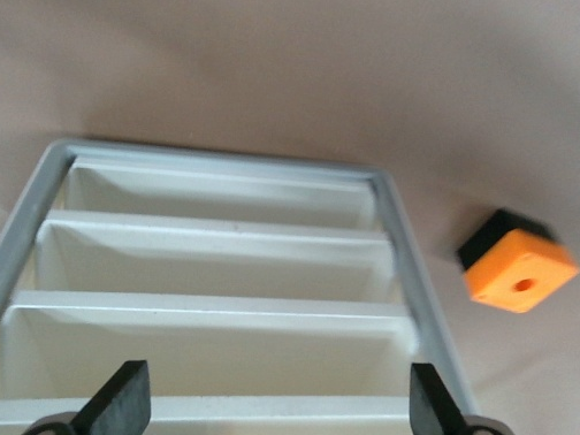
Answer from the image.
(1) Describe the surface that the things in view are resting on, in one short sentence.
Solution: They are resting on a plain, brownish-beige surface.
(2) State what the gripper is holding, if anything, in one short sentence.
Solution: The gripper does not appear to be holding anything.
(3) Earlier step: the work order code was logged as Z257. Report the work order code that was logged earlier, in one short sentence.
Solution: The work order code was logged as Z257.
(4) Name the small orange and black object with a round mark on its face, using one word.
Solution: Block
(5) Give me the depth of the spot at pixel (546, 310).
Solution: I'd estimate 0.577 m.
